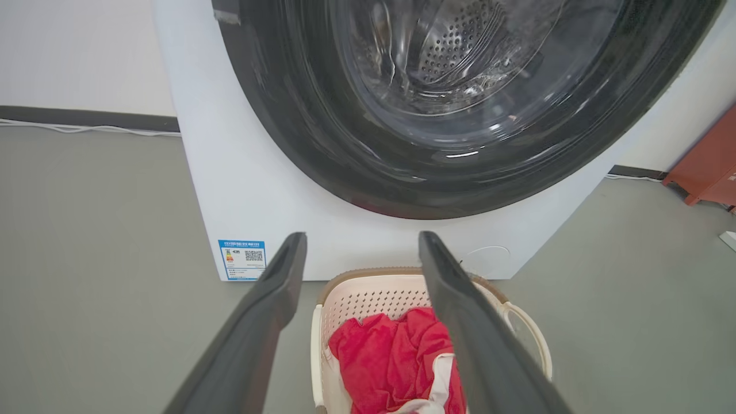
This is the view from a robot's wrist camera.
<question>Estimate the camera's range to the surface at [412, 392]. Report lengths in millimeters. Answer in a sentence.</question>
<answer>The depth of the surface at [412, 392] is 403 mm.</answer>
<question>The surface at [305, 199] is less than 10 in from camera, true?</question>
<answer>nope</answer>
